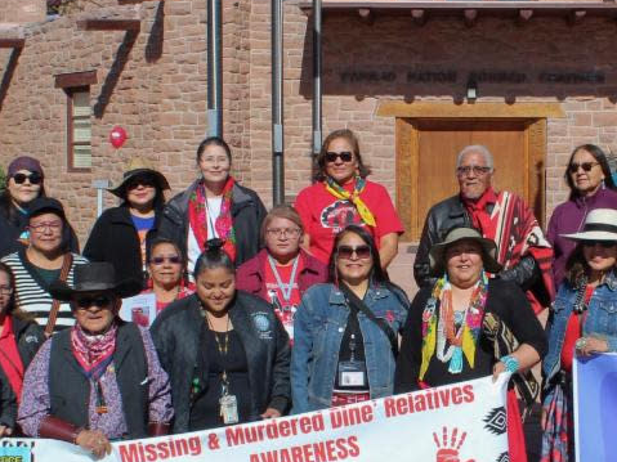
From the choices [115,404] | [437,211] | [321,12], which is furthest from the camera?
[321,12]

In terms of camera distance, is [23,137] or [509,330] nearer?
[509,330]

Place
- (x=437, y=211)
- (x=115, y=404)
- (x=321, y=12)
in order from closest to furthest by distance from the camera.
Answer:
1. (x=115, y=404)
2. (x=437, y=211)
3. (x=321, y=12)

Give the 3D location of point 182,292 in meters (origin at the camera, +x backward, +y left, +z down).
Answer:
(-5.39, 0.58, 0.29)

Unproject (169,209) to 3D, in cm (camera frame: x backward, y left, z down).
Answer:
(-621, 74, -11)

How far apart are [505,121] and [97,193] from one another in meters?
7.34

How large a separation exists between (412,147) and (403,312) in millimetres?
13152

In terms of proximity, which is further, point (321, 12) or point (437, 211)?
point (321, 12)

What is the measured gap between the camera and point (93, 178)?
20662 mm

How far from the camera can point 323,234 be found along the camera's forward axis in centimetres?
613

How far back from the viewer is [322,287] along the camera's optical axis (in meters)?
4.99

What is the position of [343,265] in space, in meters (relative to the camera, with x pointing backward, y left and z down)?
(-4.92, -0.15, 0.15)

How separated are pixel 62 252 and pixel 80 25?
1543 cm

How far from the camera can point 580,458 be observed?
16.2 ft

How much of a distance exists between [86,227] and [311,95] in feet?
17.7

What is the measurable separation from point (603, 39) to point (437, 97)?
270 cm

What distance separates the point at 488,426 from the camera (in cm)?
472

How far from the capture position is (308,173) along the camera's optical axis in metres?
18.1

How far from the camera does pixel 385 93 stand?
58.6 ft

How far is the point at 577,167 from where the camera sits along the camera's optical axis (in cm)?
565

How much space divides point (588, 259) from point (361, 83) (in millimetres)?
13109

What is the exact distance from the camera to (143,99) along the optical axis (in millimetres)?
18757

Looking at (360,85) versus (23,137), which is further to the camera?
(23,137)
